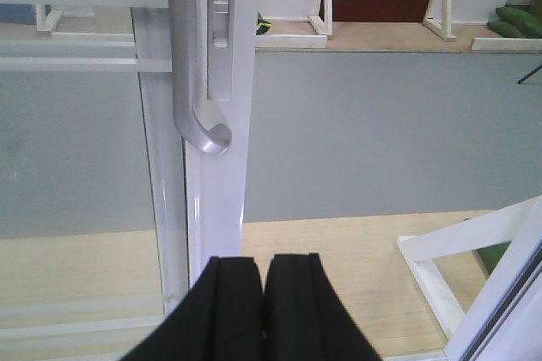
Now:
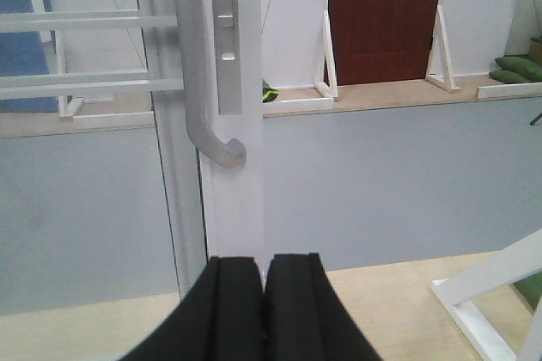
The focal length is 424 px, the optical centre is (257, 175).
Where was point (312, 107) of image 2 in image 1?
[303, 44]
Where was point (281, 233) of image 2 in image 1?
[260, 177]
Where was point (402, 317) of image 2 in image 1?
[366, 268]
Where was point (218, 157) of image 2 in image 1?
[203, 146]
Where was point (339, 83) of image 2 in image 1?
[335, 19]
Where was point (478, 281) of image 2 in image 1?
[440, 244]
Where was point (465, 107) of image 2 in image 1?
[457, 58]
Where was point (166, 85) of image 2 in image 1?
[154, 66]
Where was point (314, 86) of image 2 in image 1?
[309, 20]
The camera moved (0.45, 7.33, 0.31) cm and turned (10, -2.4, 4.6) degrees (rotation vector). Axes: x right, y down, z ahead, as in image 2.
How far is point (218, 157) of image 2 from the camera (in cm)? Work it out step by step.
Same point in image 1: (203, 146)
Lens distortion: small
Corrected for the turn = (203, 146) rotated by (-10, 2.4, -4.6) degrees = (222, 224)
Shift in y = 224 - 157 = 67 px
Pixels from centre = 224 - 175 = 49 px
Depth = (focal length * move down - pixels from centre * move ahead) / shift = (424 * 7.33 - 49 * 0.31) / 67 = (3107.92 - 15.19) / 67 = 3092.73 / 67 = 46.2 cm
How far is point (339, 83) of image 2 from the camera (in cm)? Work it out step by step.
Same point in image 1: (335, 19)
Lens distortion: small
Corrected for the turn = (335, 19) rotated by (-10, 2.4, -4.6) degrees = (340, 92)
Shift in y = 92 - 83 = 9 px, too small to triangulate
Depth by eye ≈ 330.5 cm
